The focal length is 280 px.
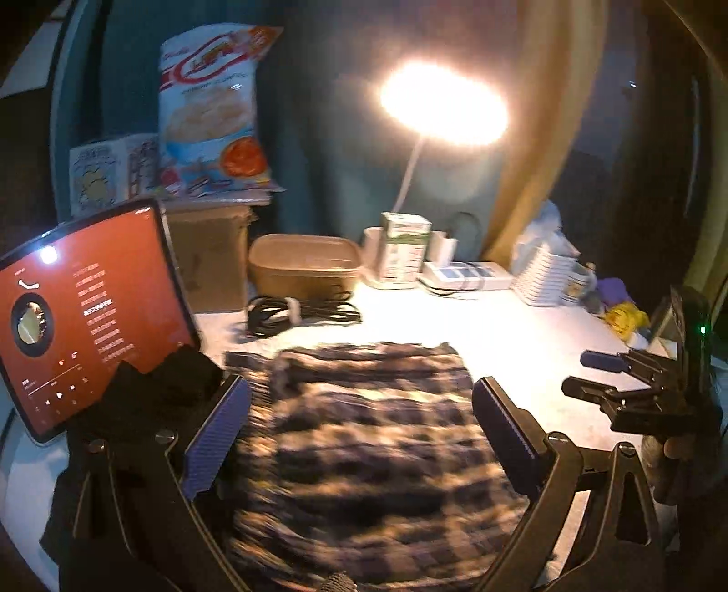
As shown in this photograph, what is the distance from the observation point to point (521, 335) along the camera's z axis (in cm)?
39.9

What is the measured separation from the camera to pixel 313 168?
1.314 ft

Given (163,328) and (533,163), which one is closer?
(163,328)

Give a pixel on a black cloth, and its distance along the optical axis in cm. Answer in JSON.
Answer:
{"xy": [154, 391], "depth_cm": 18.8}

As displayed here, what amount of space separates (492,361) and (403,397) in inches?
7.28

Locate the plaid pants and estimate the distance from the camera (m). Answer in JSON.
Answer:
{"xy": [377, 437], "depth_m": 0.173}

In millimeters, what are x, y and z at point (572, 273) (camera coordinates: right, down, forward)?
(443, -60, 464)

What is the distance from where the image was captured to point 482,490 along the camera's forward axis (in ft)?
0.566

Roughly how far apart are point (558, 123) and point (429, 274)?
1.238ft

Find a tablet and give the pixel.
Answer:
(86,310)

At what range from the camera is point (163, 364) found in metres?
0.210

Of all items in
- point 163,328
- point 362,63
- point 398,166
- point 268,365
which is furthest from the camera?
point 398,166

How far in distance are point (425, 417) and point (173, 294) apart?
26.5 cm

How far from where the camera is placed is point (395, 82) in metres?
0.237

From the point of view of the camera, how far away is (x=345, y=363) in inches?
8.85

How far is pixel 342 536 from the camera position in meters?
0.132

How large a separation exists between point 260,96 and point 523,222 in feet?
1.705

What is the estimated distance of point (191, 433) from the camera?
6.3cm

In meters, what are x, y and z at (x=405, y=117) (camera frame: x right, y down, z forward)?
(0.062, -0.259, 0.326)

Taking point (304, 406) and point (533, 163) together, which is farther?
point (533, 163)
